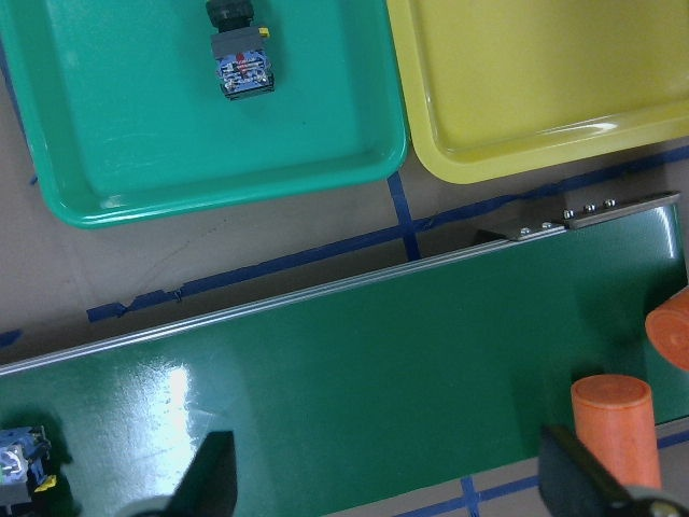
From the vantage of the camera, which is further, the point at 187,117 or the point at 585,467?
the point at 187,117

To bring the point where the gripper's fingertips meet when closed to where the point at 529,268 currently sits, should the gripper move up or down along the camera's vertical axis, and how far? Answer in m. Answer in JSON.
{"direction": "up", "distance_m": 0.051}

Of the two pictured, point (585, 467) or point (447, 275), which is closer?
point (585, 467)

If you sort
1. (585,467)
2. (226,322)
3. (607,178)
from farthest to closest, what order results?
(607,178)
(226,322)
(585,467)

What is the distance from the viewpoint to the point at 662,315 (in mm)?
313

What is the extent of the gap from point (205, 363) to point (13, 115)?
22.1 cm

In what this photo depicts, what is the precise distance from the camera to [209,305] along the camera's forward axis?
38.0 centimetres

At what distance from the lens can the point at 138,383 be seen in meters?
0.318

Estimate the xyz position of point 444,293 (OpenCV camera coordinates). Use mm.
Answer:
(62, 22, 321)

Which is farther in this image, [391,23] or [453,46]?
[453,46]

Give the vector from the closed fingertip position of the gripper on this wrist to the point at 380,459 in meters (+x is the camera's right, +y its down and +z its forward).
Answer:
(0.011, 0.077, 0.175)

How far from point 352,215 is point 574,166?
17.4 cm

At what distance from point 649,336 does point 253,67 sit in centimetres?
31.1

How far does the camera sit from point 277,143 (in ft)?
1.189

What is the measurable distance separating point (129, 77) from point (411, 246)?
0.235 m

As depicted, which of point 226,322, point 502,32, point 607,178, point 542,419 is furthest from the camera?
point 607,178

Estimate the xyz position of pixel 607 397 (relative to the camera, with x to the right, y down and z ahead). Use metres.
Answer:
(0.156, 0.084, 0.300)

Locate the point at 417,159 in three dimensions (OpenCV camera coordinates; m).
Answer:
(0.052, -0.074, 0.373)

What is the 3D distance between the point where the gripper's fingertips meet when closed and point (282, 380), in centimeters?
17.3

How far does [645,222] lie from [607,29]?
15.1 centimetres

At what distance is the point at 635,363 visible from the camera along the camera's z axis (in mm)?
338

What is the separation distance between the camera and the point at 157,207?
340 millimetres

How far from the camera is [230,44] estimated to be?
1.052ft

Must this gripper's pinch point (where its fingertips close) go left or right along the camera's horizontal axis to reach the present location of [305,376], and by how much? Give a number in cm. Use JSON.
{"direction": "left", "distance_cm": 3.9}

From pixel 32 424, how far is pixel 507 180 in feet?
1.204

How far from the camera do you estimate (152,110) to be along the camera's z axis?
352mm

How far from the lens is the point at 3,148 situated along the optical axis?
35.0 centimetres
